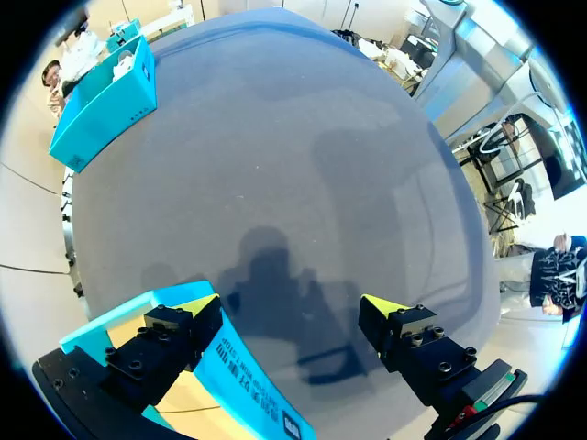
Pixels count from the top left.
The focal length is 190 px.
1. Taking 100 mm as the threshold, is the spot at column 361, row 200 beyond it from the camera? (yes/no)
yes
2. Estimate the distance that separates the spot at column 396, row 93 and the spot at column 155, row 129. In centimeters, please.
61.3
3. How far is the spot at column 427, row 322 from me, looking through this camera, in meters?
0.062
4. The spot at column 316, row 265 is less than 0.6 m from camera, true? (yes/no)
yes
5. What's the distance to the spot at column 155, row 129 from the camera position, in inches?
12.0
